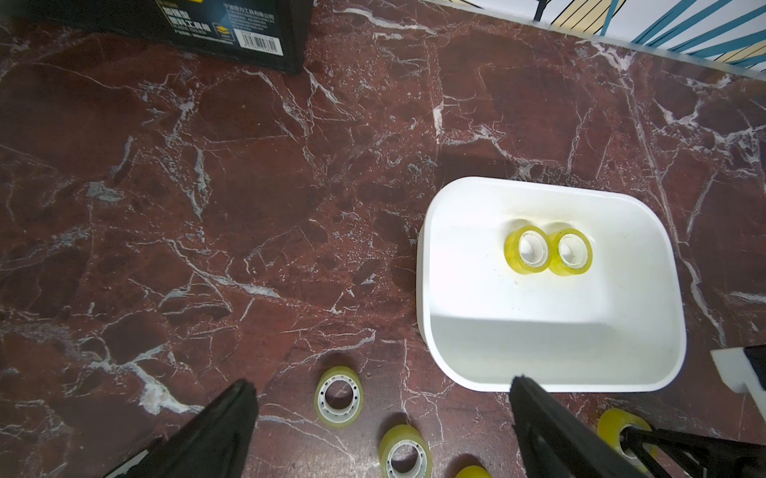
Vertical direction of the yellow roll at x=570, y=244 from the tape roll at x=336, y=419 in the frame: up
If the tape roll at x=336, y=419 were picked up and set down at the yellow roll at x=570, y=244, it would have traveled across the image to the right.
